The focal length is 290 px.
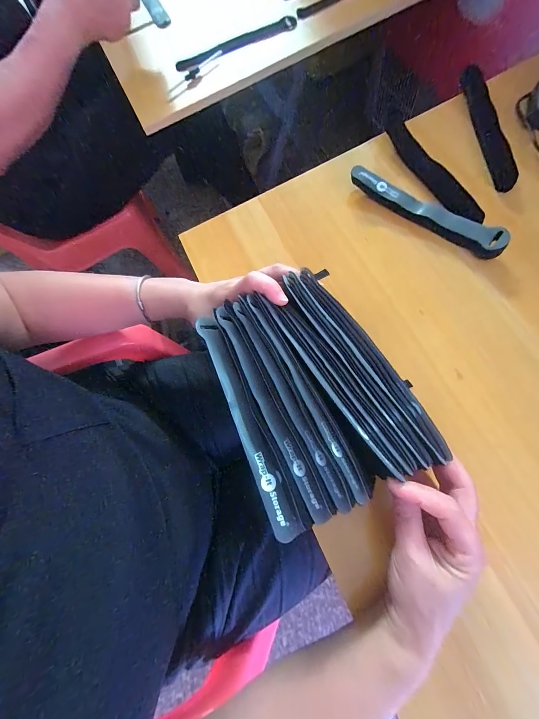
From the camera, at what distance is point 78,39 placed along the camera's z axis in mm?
474

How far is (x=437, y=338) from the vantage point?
0.317m

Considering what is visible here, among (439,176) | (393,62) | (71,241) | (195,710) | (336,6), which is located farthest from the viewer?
(71,241)

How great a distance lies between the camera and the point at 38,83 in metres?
0.461

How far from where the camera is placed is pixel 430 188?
382 mm

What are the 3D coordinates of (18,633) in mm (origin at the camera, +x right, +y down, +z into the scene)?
(-208, 229, 252)

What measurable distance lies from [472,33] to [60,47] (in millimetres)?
754

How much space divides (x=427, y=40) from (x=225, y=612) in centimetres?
100.3

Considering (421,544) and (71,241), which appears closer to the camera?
(421,544)

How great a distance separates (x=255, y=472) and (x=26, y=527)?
24.5 centimetres

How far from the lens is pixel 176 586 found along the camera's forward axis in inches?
12.05

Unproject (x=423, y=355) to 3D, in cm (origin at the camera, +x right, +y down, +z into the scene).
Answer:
(17.0, -0.3, 31.4)

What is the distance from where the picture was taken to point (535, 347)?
302 millimetres

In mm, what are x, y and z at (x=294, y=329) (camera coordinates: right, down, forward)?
(24, -27, 266)

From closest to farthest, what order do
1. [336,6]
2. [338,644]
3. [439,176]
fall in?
[338,644] < [439,176] < [336,6]

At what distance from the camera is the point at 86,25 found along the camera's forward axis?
47.1cm

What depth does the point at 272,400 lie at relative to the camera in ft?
0.833

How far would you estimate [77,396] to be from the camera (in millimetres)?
338

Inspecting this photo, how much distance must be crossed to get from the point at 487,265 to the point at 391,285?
0.370 feet

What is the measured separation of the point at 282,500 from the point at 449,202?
40.8cm

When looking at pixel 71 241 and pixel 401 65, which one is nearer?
pixel 401 65

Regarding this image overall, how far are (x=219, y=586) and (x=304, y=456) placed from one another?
0.736 ft

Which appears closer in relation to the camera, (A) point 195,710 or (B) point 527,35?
(A) point 195,710
